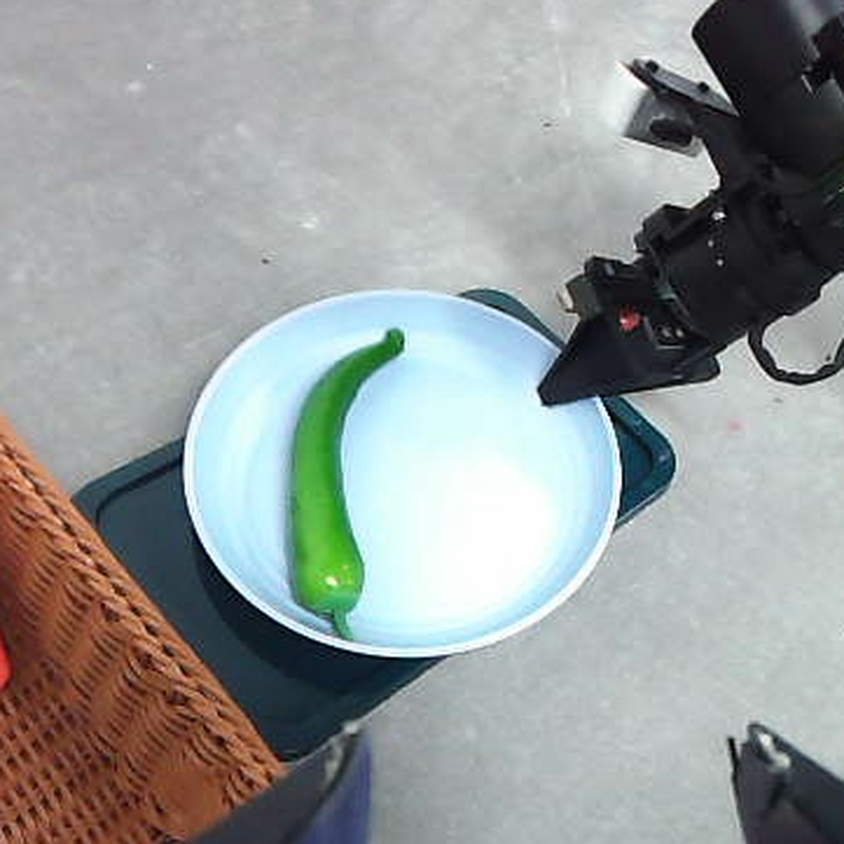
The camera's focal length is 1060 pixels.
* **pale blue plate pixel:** (496, 550)
